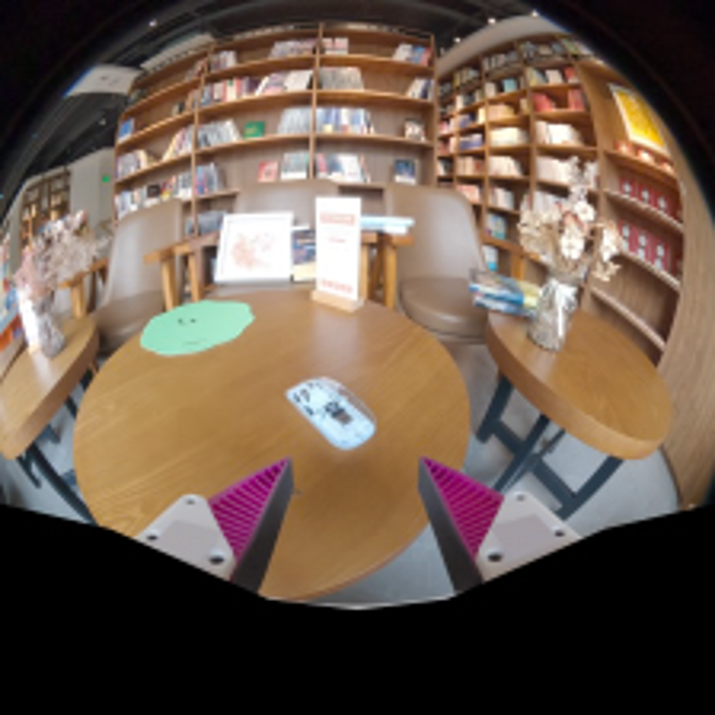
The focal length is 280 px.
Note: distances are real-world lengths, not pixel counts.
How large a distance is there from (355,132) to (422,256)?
1.222 m

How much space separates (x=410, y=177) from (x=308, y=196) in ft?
3.941

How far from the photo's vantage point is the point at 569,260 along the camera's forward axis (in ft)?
1.062

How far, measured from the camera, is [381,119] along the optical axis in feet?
5.216

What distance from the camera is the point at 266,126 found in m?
1.514

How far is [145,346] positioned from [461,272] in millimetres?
1188

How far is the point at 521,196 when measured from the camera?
2129mm

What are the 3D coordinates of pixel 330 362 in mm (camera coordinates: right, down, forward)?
(-39, 8, 396)

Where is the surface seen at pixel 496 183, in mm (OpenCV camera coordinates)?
(1571, -1961, 2417)

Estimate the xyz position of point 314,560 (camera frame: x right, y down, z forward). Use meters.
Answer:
(-0.033, 0.157, 0.170)

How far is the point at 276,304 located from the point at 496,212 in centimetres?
309.9

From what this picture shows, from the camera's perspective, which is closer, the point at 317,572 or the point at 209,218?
the point at 317,572

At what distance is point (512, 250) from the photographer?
101.0 cm

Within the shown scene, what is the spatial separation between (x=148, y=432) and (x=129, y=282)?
3.797 ft

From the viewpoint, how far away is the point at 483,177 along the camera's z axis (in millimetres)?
2431

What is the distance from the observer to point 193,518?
0.078m

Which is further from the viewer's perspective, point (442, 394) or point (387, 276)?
point (387, 276)

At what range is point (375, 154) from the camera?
1.780 meters

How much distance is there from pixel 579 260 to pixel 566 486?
72.6cm

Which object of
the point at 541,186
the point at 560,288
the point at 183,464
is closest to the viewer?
the point at 183,464

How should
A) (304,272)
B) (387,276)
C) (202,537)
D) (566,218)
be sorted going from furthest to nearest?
(304,272) → (387,276) → (566,218) → (202,537)

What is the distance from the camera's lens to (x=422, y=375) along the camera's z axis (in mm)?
380
